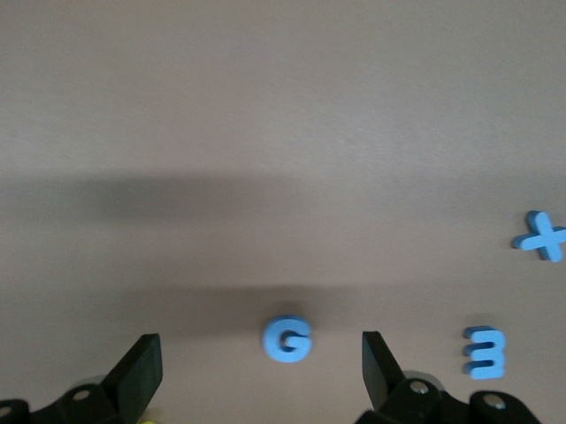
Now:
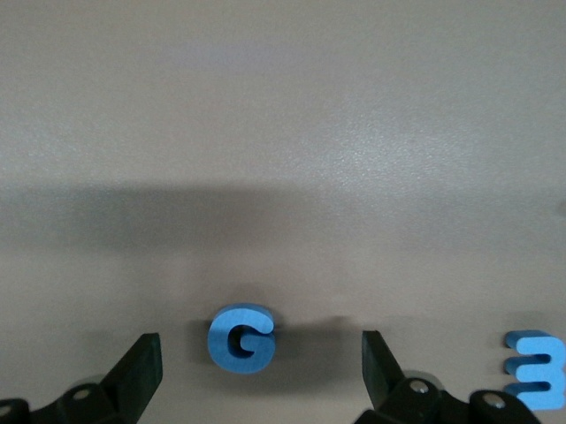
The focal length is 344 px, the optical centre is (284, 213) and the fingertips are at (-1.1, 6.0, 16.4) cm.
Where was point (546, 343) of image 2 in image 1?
[492, 334]
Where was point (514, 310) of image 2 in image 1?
[471, 313]
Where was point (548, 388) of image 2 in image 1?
[493, 364]
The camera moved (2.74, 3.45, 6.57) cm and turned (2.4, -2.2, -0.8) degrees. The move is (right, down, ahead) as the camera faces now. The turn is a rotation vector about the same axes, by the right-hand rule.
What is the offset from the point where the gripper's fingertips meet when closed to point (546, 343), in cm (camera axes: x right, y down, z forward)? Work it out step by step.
In image 1: (492, 334)
Lens distortion: small
With the camera's turn undone = (492, 334) rotated by (-2.4, 2.2, 0.8) degrees = (512, 357)
Parallax in x = 512 - 546 = -34 px
Pixels from centre = 512 - 284 = 228 px
Depth = (focal length · move right - pixels from centre · move ahead) / parallax = (344 · 2.74 - 228 · 6.57) / (-34) = (942.56 - 1497.96) / (-34) = -555.4 / (-34) = 16.3 cm
Right of the camera = (x - centre x) · depth / focal length = (546 - 284) · 16.3 / 344 = 12.4 cm
Down from the camera = (y - centre y) · depth / focal length = (343 - 213) · 16.3 / 344 = 6.2 cm
Offset = (right, down, depth) - fingertips = (12.4, 6.2, 16.3) - (-1.1, 6.0, 16.4) = (13.5, 0.2, -0.1) cm
Between the fingers? no
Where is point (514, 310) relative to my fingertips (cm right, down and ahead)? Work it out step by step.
In image 1: (471, 313)
Lens distortion: small
With the camera's turn undone = (471, 313) rotated by (-2.4, 2.2, 0.8) degrees = (490, 334)
Parallax in x = 490 - 514 = -24 px
Pixels from centre = 490 - 284 = 206 px
Depth = (focal length · move right - pixels from centre · move ahead) / parallax = (344 · 2.74 - 206 · 6.57) / (-24) = (942.56 - 1353.42) / (-24) = -410.86 / (-24) = 17.1 cm
Right of the camera ≈ 11.6 cm
Down from the camera ≈ 4.9 cm
Offset = (right, down, depth) - fingertips = (11.6, 4.9, 17.1) - (-1.1, 6.0, 16.4) = (12.7, -1.1, 0.7) cm
Between the fingers? no
